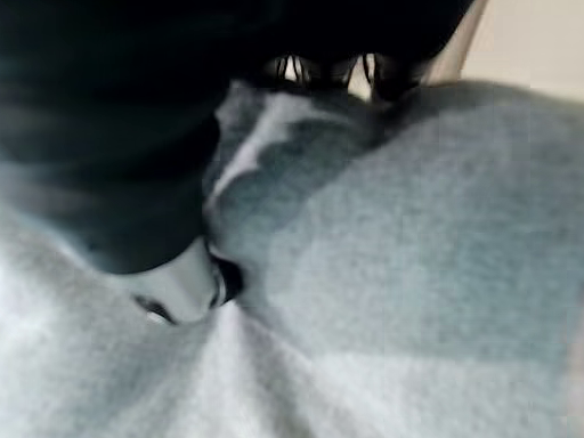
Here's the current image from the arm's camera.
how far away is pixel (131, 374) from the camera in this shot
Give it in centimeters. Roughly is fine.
11
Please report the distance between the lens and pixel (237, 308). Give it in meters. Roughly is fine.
0.11
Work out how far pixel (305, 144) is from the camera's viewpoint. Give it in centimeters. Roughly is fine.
10
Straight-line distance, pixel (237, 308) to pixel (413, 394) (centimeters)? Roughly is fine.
6
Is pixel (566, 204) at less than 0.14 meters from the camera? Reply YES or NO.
YES
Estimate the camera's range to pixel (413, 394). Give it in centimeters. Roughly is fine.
8
